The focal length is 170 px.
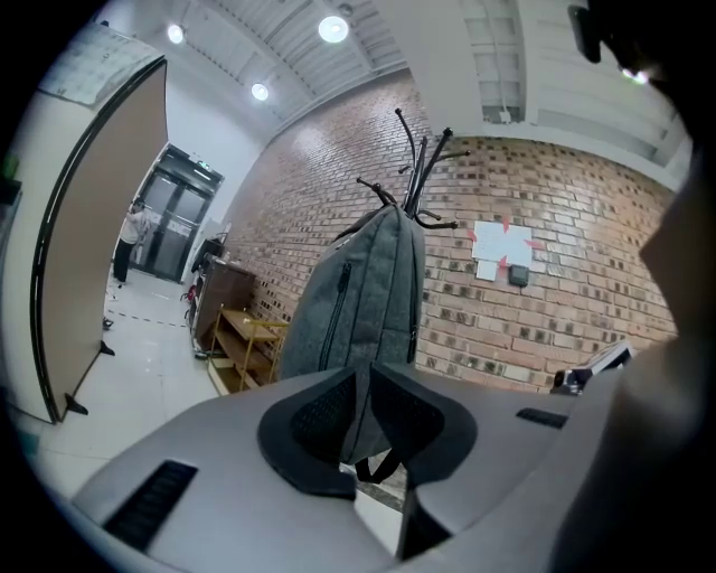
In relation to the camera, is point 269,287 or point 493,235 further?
point 269,287

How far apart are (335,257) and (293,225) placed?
5.181ft

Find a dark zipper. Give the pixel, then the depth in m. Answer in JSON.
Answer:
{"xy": [339, 301], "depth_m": 0.248}

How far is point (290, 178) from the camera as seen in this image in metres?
2.089

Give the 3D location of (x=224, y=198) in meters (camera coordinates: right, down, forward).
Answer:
(-3.569, -2.278, 3.455)

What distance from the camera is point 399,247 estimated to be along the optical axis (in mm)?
239

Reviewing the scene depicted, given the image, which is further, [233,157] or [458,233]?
[233,157]

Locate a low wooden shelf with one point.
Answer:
(248, 347)

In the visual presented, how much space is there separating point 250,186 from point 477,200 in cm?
460.9

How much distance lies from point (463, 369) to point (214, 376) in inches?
73.40

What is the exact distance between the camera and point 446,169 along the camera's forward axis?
91.2 centimetres

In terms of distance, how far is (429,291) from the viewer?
2.639 ft

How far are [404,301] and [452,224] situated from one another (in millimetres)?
315

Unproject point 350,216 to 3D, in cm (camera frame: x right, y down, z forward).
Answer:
(-6.9, -51.7, 121.9)

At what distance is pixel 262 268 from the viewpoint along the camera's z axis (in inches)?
68.52

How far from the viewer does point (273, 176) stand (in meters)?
2.532

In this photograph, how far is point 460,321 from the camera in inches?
27.33

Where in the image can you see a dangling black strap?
[380, 469]

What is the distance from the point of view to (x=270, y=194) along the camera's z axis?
2309mm

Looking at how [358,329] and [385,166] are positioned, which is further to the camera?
[385,166]
